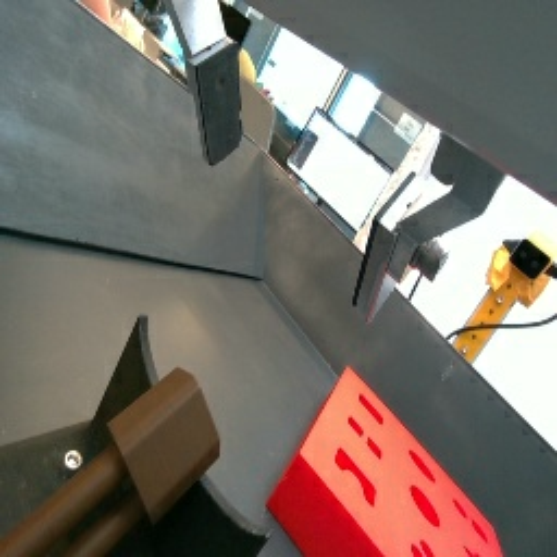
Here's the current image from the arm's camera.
- From the camera, how far is the surface at [157, 475], in centimetres?
= 15.1
- Now find how far the surface at [323, 140] is from the surface at [377, 331]. (in centimetres)
= 201.0
- Say the depth of the surface at [320, 390]. (in centimetres)
= 49.4
- camera to the surface at [218, 325] distance pls
(in centimetres)
= 43.1
